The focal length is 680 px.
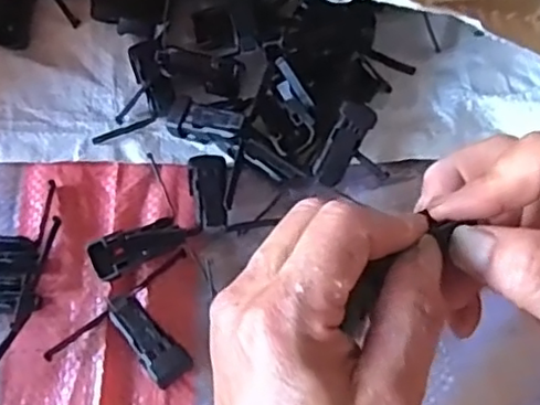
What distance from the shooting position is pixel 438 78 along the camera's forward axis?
393 mm

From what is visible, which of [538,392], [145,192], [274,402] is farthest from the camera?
[145,192]

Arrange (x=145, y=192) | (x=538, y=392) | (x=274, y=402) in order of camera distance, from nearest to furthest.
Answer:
(x=274, y=402) → (x=538, y=392) → (x=145, y=192)

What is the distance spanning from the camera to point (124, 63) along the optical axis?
0.40 meters

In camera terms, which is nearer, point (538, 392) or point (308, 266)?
point (308, 266)

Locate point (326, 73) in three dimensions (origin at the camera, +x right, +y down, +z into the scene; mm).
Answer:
(31, -71, 381)

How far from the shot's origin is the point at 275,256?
9.39 inches

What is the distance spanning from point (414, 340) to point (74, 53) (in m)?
0.27

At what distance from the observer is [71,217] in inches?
14.12

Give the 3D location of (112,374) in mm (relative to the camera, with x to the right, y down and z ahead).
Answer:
(-76, 83, 326)

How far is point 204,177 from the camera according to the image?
355 mm

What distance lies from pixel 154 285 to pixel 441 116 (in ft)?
0.60

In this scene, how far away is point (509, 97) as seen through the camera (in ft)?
1.26

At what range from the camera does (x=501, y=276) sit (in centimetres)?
23.5

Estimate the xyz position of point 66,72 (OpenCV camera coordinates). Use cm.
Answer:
(-11.8, -7.6, 39.5)

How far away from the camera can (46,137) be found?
0.38 meters

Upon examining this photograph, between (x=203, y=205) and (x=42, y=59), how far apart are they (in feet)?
0.47

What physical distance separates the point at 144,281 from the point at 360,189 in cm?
12.5

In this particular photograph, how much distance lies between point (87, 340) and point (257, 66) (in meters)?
0.17

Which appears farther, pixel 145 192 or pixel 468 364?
pixel 145 192

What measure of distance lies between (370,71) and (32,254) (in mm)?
206

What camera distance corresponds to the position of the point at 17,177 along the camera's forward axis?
14.57 inches
